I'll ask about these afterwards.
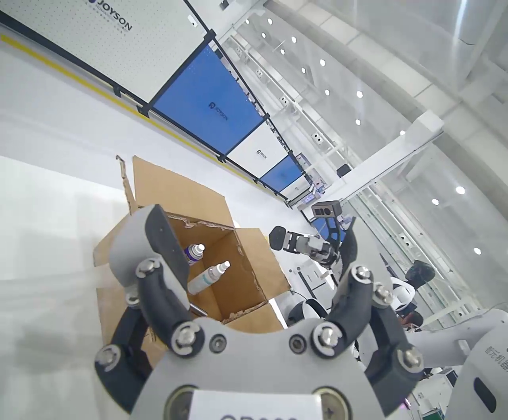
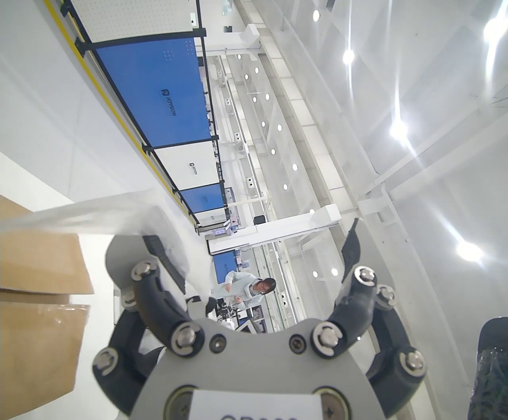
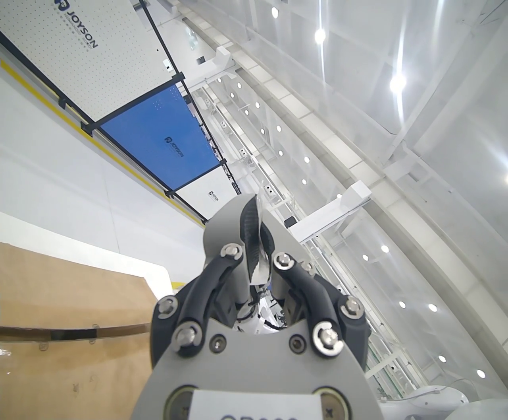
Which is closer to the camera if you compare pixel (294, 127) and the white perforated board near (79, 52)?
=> Should be the white perforated board near (79, 52).
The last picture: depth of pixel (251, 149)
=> I'd say 738 cm.
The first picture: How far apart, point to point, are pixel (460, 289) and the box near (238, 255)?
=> Around 1068 cm.
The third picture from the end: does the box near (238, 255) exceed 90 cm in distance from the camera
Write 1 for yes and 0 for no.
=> 0
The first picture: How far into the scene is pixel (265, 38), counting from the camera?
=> Maybe 825 cm.
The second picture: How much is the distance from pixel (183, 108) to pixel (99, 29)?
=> That's roughly 102 cm.
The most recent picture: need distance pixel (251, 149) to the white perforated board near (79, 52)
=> Just about 620 cm.
